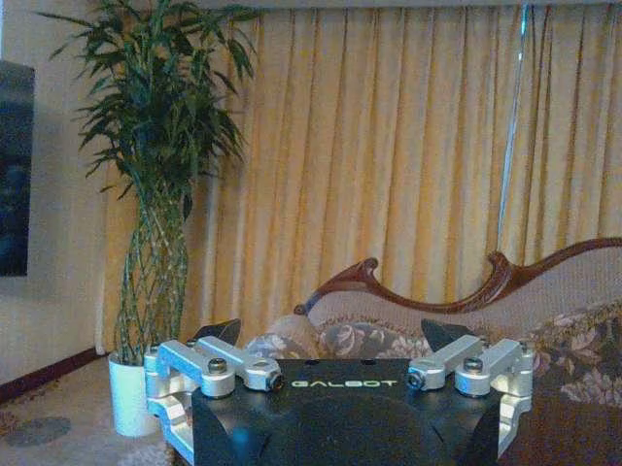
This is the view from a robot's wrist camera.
Q: How far does the spot at (533,167) lie from the point of view of this shot? [feet] Answer in a sentence.
A: The camera is 7.1 feet from the spot at (533,167).
Q: How far back from the lens is the spot at (60,247)? [feet] Tell me briefly.
A: About 7.4 feet.
Q: For the spot at (172,322) and the spot at (91,145), whose distance to the camera is larger? Tell me briefly.
A: Looks like the spot at (91,145).
Q: Find out if the spot at (216,272) is farther than 5 feet from the camera
Yes or no?
A: yes
Q: what depth is the spot at (231,192) at
[feet] Answer in a sentence.
A: The camera is 8.0 feet from the spot at (231,192).
Q: At what distance from the camera does the spot at (590,43) appear? [feet] Answer in a sentence.
A: It's roughly 7.0 feet from the lens.
Q: Estimate the true distance between the spot at (172,322) and the spot at (216,272). [feet] Tell me briefly.
A: Best guess: 2.0 feet.
